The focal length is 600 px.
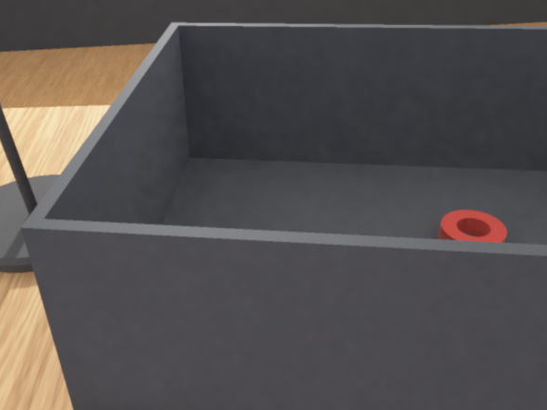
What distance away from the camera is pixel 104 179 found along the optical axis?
1.476ft

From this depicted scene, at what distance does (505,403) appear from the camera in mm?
386

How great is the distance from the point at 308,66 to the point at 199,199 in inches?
7.62

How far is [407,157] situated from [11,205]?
46.0 cm

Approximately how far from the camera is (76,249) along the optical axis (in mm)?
346

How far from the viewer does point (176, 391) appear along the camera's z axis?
1.342 feet

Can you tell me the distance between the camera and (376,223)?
2.088 ft

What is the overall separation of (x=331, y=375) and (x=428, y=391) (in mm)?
62

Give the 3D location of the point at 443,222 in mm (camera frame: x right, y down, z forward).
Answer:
(169, 17, 606)

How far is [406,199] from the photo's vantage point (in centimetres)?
67.5

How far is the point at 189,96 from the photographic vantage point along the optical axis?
0.71 m

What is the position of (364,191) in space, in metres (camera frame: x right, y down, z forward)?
(0.103, -0.015, 0.690)

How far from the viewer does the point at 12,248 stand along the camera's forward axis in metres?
0.57

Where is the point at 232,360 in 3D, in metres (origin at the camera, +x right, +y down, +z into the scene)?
(-0.027, 0.101, 0.387)

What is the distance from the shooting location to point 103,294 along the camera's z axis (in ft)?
1.19

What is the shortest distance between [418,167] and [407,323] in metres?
0.41

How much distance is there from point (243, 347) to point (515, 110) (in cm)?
46.8
